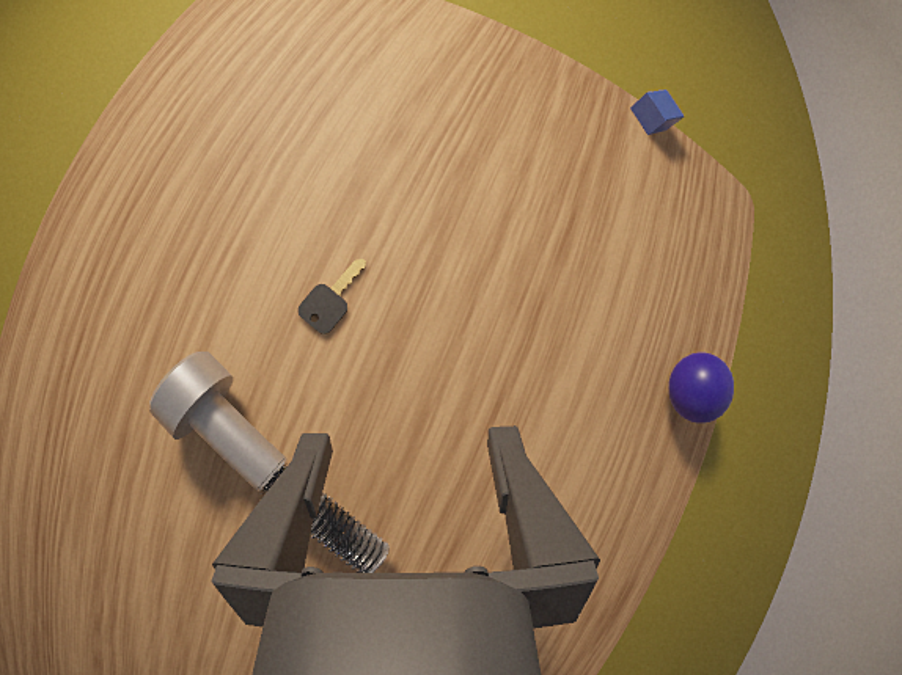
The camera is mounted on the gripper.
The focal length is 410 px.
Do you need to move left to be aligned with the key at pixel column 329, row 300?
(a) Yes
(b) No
(a) Yes
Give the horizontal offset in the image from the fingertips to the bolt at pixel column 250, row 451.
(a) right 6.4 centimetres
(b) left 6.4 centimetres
(b) left 6.4 centimetres
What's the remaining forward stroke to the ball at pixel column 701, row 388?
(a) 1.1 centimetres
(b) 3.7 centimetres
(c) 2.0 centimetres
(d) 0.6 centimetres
(b) 3.7 centimetres
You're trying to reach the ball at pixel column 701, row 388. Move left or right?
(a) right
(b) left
(a) right
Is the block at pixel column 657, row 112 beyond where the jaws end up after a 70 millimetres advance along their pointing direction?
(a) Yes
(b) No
(a) Yes
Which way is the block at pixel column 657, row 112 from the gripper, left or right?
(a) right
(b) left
(a) right
